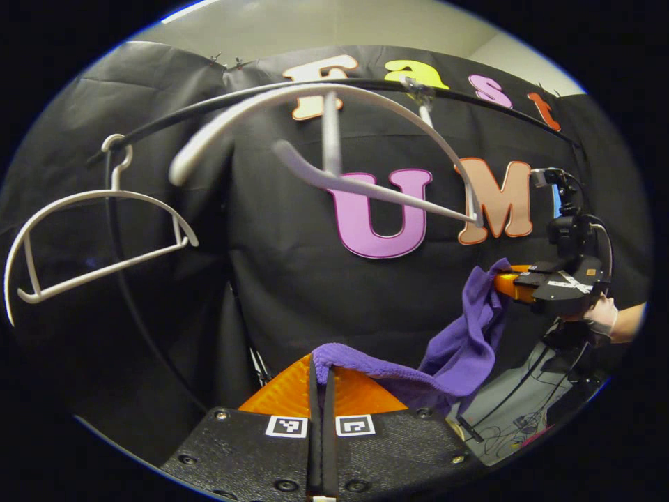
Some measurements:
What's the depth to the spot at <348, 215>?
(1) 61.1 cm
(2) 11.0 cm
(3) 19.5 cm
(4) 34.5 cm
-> 1
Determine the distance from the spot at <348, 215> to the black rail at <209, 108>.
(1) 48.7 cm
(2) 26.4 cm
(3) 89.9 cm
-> 1
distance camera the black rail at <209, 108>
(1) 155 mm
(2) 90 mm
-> 1
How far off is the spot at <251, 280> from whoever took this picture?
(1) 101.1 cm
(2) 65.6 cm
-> 2
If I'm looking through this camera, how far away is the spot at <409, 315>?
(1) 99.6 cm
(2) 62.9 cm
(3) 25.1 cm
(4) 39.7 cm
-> 2
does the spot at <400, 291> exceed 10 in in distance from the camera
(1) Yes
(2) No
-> 1
